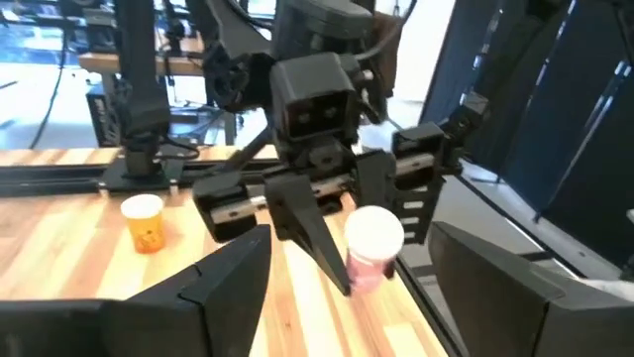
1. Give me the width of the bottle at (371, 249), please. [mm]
Around 24 millimetres across.
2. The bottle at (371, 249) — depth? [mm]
It's about 144 millimetres away.
